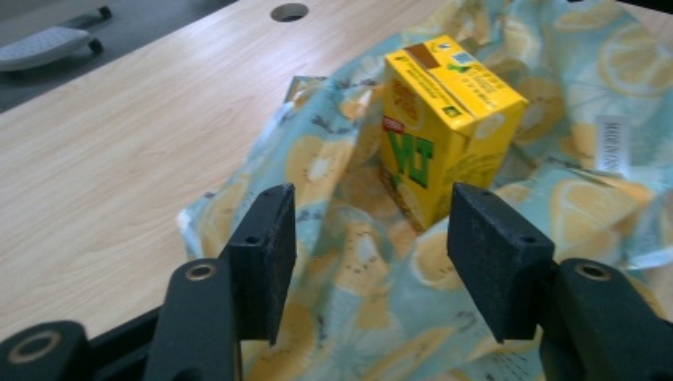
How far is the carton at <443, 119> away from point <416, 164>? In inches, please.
~1.8 inches

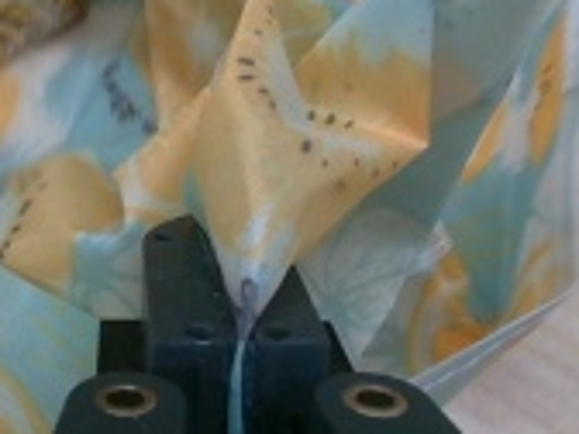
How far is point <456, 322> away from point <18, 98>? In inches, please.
~4.3 inches

